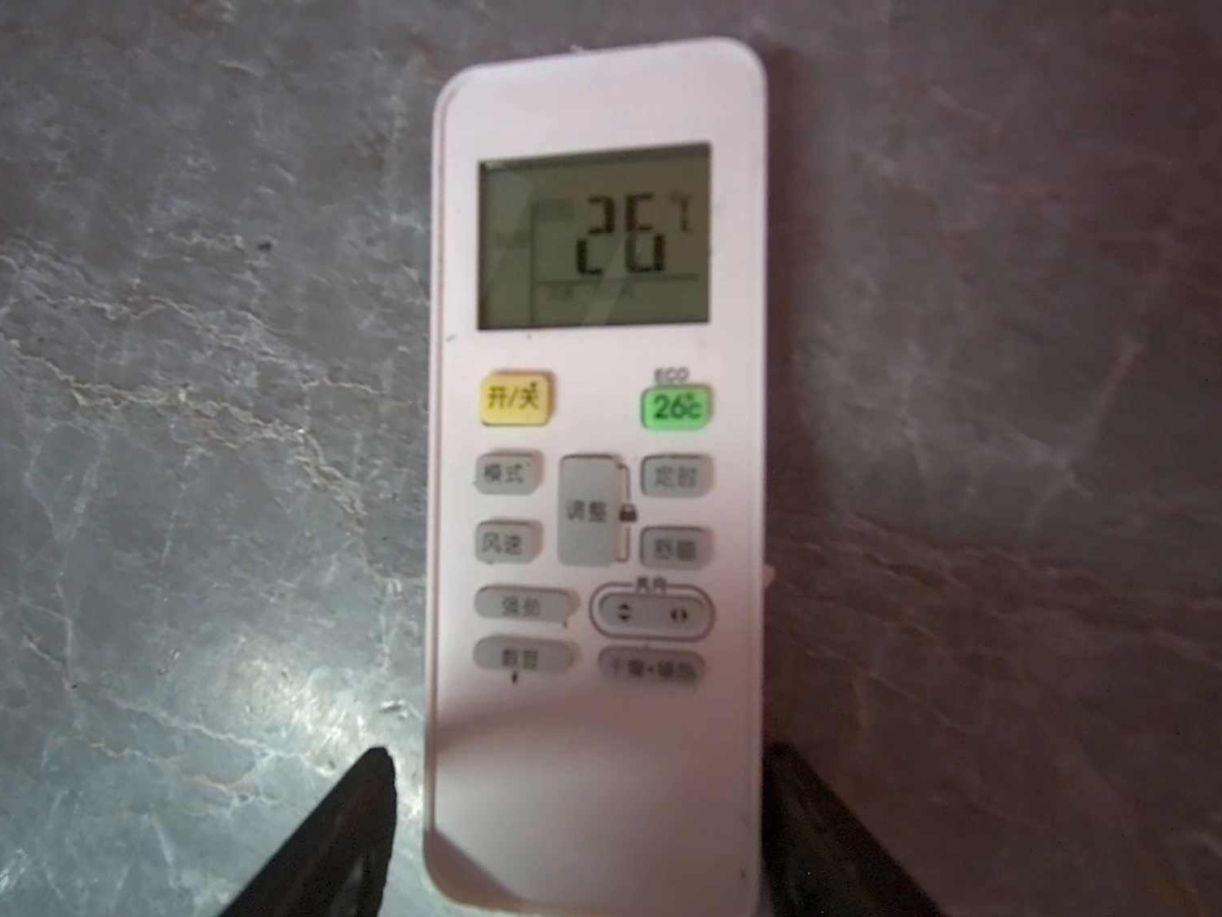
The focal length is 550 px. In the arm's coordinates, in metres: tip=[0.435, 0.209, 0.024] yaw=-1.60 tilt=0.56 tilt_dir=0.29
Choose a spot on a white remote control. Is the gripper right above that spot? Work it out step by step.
White remote control: at (596, 479)
Where the gripper would land: (562, 783)
Offset right in the image ≈ 0.007 m
Offset up in the image ≈ 0.049 m
Image right, in the arm's axes = (cos(yaw), sin(yaw)) = (cos(-1.60), sin(-1.60)) = (-0.029, -1.000)
Image up, in the arm's axes = (-sin(yaw), cos(yaw)) = (1.000, -0.029)
Move = offset right * image right + offset up * image up = 0.007 * (-0.029, -1.000) + 0.049 * (1.000, -0.029) = (0.049, -0.008) m
New position = tip + move = (0.435, 0.209) + (0.049, -0.008) = (0.484, 0.201) m
Length of the move = sqrt(0.049^2 + (-0.008)^2) = 0.050 m
Lined up (within 0.02 m)? 0.050 >= 0.02, so no
